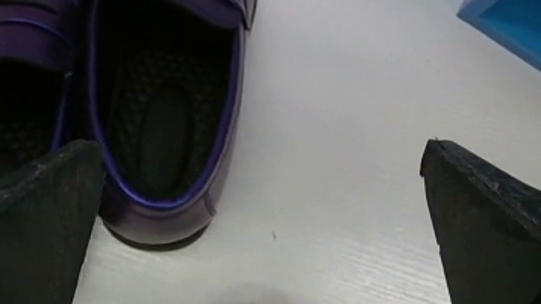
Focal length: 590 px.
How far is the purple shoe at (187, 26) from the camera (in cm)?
32.5
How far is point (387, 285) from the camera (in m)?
0.381
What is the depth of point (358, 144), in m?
0.407
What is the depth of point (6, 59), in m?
0.288
